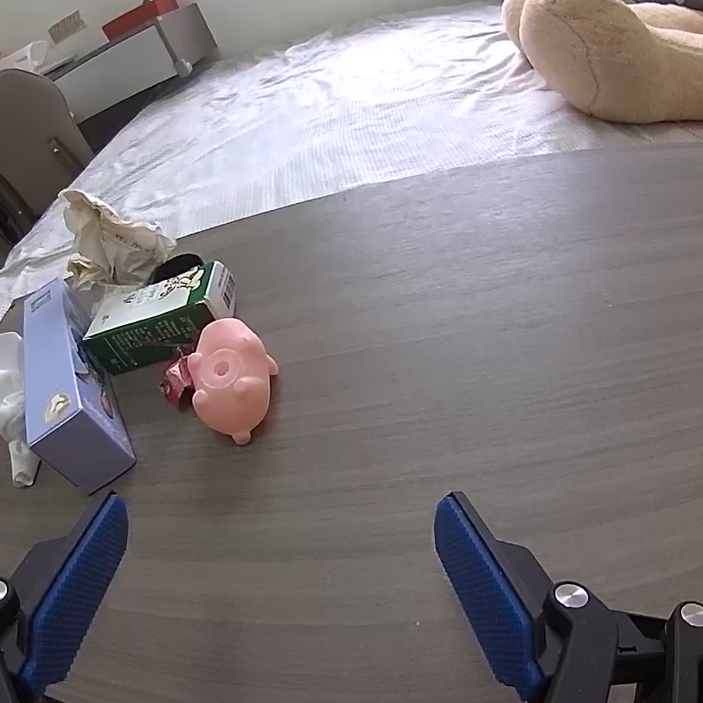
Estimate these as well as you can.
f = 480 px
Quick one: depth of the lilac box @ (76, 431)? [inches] 7.5 in, roughly.
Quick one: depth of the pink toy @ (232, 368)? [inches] 7.5 in, roughly.
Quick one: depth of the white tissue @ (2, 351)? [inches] 10.4 in, roughly.
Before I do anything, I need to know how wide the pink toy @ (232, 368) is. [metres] Just about 0.038 m.
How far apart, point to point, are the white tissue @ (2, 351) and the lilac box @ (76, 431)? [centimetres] That's roughly 12.1 cm.
